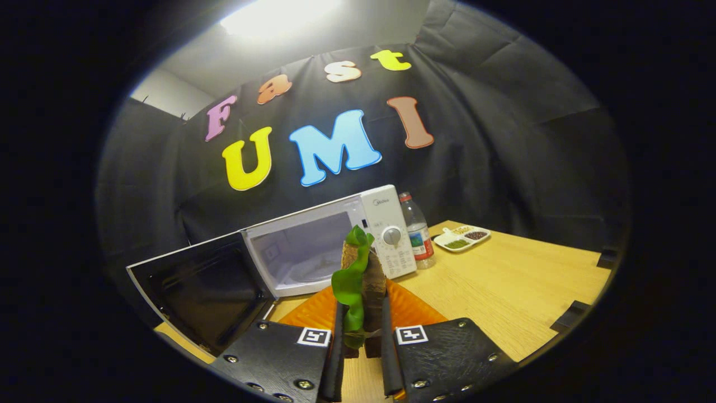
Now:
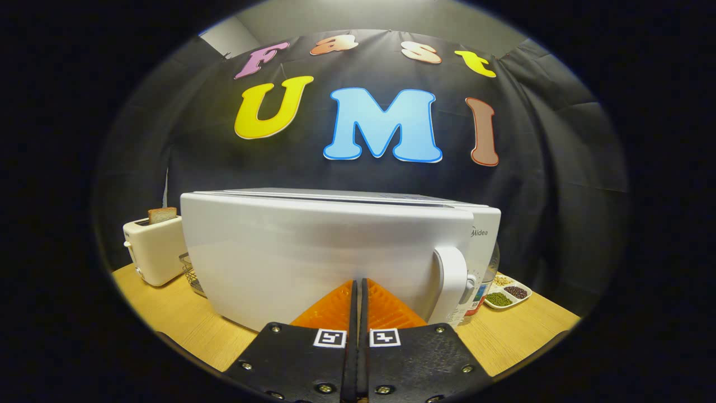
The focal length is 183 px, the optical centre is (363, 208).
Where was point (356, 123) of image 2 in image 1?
[314, 154]
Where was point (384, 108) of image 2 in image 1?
[329, 137]
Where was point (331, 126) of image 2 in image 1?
[299, 162]
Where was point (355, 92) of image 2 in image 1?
[305, 131]
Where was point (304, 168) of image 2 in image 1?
[293, 196]
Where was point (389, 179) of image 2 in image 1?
[351, 185]
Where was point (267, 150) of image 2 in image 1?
[263, 193]
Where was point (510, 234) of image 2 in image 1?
[470, 191]
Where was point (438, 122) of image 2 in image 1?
[371, 130]
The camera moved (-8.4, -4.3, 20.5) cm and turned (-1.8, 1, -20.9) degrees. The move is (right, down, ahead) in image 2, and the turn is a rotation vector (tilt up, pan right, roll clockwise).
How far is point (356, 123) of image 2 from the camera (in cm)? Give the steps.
Same point in image 1: (314, 154)
Lens distortion: too large to triangulate
Depth by eye: about 49.2 cm
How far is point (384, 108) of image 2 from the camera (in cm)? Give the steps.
Same point in image 1: (329, 137)
Lens distortion: too large to triangulate
Depth by eye: about 48.9 cm
